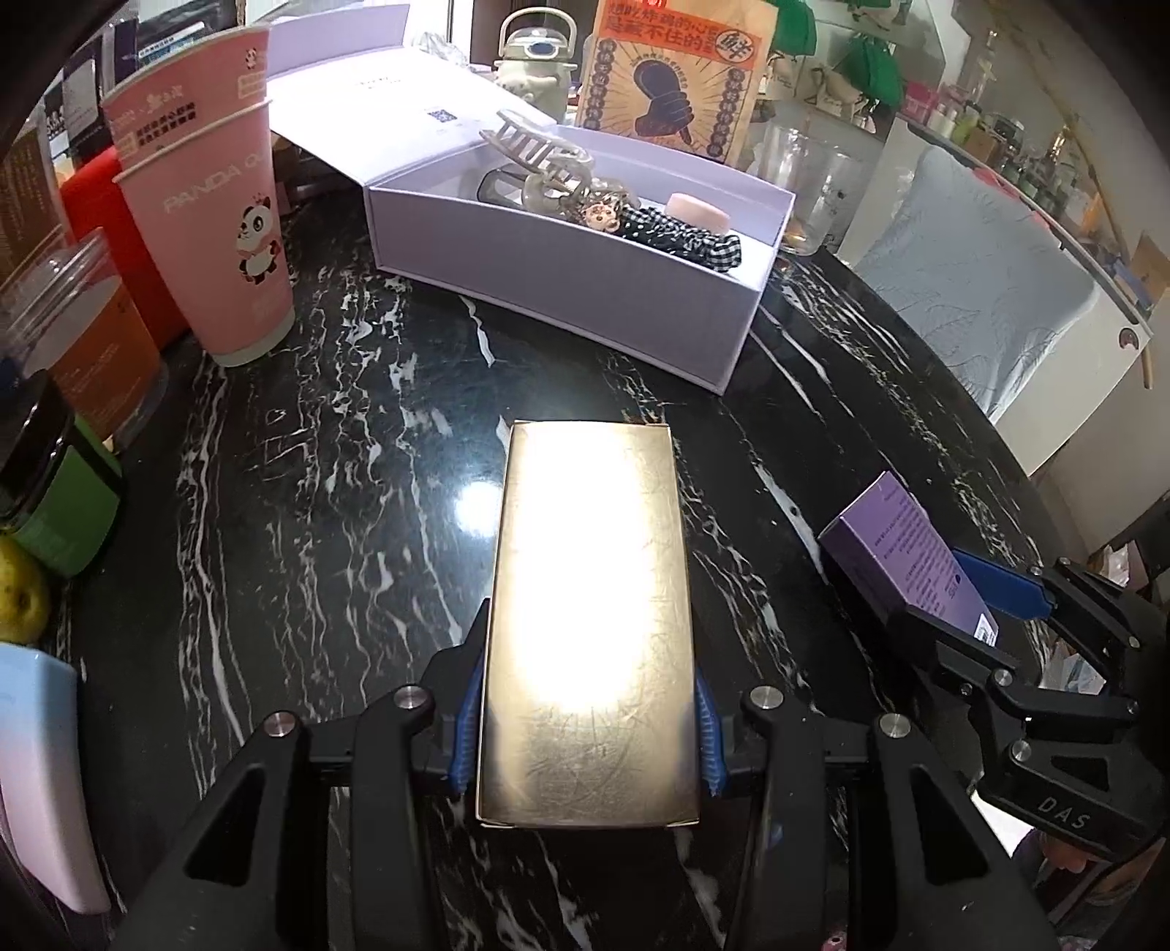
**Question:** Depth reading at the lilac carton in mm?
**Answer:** Approx. 131 millimetres.

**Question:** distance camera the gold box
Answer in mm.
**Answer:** Approx. 80 millimetres.

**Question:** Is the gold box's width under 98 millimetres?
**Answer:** Yes.

